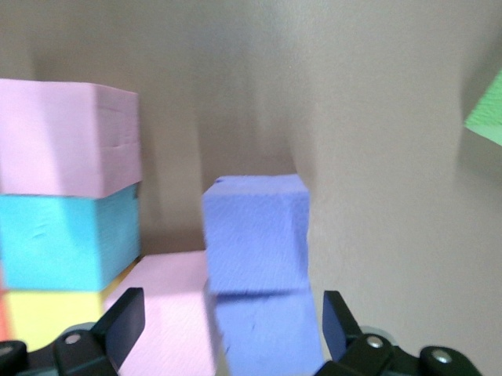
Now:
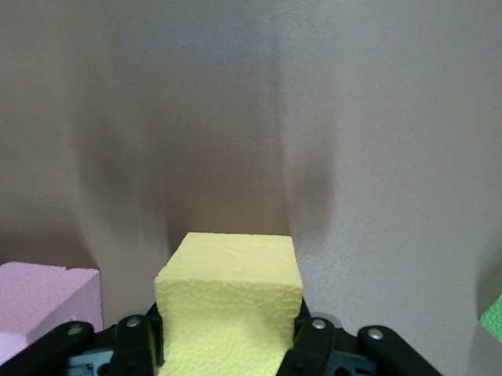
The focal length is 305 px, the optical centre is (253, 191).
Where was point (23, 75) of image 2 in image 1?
out of view
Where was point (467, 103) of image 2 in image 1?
out of view
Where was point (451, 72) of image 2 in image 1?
out of view
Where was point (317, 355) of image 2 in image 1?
on the gripper
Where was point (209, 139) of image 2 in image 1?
out of view
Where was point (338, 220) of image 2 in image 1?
[342, 35]
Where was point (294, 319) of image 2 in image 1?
on the gripper
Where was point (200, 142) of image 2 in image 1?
out of view
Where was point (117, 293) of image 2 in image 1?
[152, 116]
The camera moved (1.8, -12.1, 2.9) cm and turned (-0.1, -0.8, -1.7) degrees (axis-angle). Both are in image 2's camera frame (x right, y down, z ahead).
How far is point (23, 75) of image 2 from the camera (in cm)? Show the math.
Same point in image 1: out of view, so can't triangulate
Estimated depth: about 16.6 cm
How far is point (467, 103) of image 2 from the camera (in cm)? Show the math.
Same point in image 1: out of view, so can't triangulate
Estimated depth: about 15.8 cm
